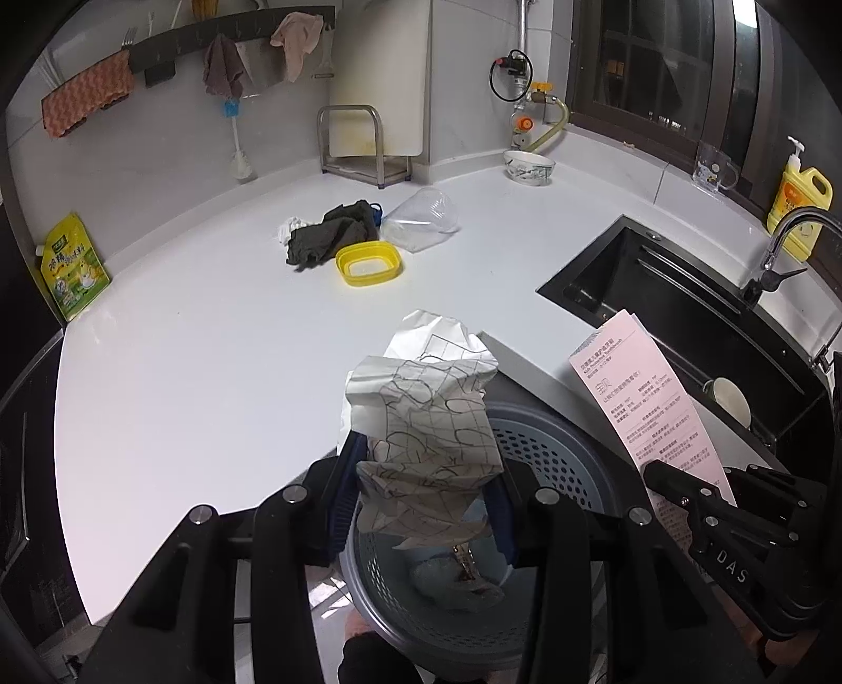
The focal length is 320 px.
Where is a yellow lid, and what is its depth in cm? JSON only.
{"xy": [370, 263], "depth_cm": 37.7}
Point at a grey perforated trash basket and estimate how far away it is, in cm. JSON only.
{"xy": [558, 463], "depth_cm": 32.2}
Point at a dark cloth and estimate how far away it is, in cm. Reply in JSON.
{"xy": [327, 234], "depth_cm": 35.5}
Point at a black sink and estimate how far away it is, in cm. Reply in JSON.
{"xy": [684, 316], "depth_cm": 50.1}
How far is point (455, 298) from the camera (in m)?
0.335
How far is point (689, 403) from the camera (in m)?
0.137
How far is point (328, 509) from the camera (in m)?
0.071
